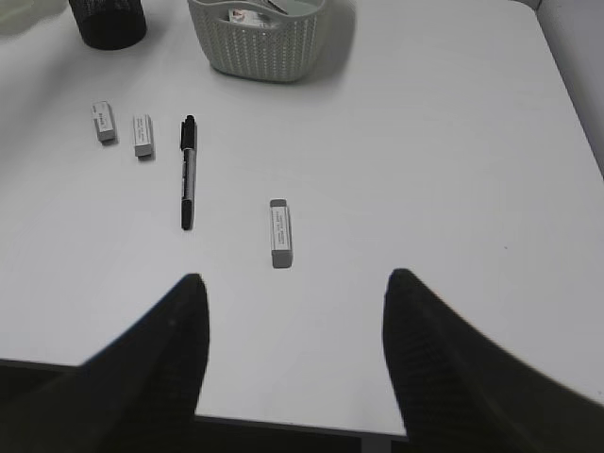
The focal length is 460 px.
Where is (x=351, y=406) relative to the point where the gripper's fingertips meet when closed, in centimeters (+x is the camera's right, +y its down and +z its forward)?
(3.4, 10.9, 19.8)

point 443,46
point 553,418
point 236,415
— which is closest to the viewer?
point 553,418

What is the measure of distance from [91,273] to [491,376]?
14.21 inches

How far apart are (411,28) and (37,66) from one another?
44.7cm

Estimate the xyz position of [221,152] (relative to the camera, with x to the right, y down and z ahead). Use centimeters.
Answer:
(-8.2, -5.6, 45.7)

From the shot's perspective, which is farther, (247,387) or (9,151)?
(9,151)

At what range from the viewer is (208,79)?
0.524 meters

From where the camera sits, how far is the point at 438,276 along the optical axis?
38.2 cm

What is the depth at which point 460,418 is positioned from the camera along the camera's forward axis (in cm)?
7.4

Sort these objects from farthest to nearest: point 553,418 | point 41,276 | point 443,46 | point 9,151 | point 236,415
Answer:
point 443,46 → point 9,151 → point 41,276 → point 236,415 → point 553,418

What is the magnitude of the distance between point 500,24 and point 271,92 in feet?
1.061

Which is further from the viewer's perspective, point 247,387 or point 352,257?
point 352,257

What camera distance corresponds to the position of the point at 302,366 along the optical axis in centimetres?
33.4

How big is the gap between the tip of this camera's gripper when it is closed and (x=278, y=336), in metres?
0.237

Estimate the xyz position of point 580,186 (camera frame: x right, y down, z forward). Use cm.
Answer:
(26.4, -2.2, 44.6)

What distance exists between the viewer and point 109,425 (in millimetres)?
61

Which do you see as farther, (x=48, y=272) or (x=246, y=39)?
(x=246, y=39)

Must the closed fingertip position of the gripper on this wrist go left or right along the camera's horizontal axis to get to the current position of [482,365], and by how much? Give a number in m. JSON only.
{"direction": "right", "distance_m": 0.031}

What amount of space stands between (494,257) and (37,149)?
0.435 metres

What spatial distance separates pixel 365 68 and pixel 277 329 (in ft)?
1.095

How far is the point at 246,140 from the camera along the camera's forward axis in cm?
46.9

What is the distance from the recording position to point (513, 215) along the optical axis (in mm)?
422

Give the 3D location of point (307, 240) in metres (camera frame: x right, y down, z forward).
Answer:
(0.003, 0.027, 0.399)

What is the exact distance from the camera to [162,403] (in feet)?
0.275

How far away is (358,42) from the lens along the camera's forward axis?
573 millimetres

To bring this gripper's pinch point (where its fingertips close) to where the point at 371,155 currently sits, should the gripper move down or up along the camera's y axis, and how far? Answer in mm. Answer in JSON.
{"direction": "up", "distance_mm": 79}

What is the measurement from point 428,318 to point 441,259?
12.30 inches
